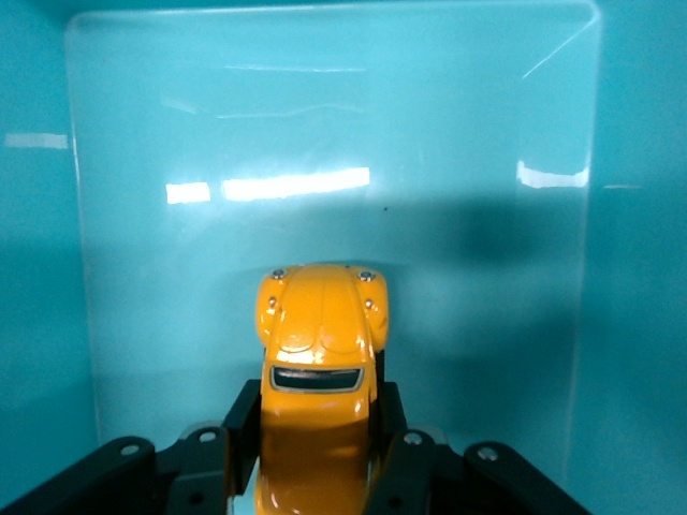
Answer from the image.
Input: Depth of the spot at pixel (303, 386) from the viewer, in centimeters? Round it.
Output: 13
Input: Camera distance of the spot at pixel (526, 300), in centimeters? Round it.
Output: 18
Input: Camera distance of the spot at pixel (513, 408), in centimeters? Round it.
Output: 19
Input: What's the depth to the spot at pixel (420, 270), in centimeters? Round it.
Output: 18
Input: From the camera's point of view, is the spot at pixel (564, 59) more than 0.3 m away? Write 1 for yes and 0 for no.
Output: 0
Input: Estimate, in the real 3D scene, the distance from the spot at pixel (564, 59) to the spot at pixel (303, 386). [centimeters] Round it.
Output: 16
